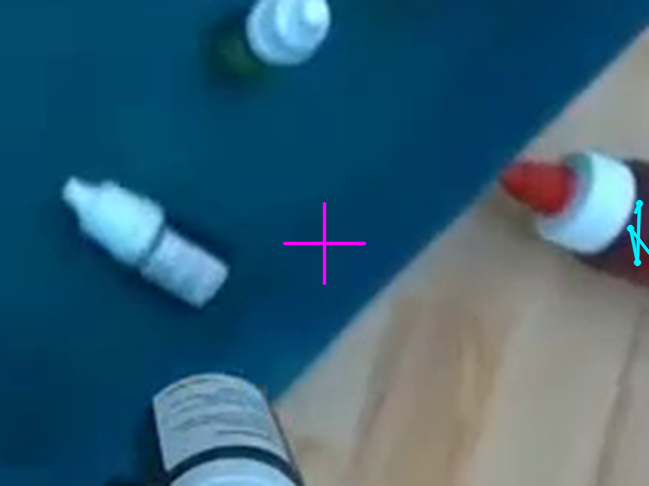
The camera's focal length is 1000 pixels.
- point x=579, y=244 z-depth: 11.9 inches
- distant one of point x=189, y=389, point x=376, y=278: point x=376, y=278
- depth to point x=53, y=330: 10.4 inches
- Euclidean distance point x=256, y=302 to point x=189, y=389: 6.5 inches
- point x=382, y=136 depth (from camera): 11.9 inches
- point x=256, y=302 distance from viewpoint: 11.2 inches
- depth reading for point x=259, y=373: 9.4 inches
